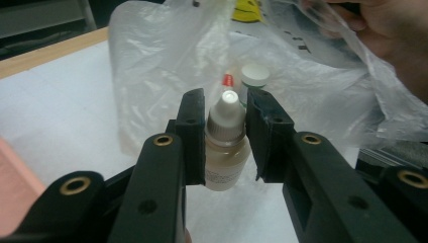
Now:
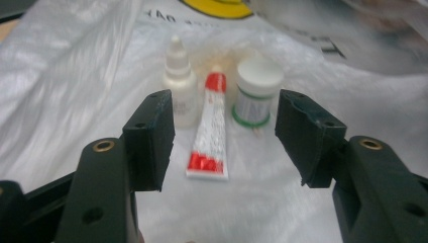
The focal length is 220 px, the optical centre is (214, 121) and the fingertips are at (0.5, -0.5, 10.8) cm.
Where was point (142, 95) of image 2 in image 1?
[180, 94]
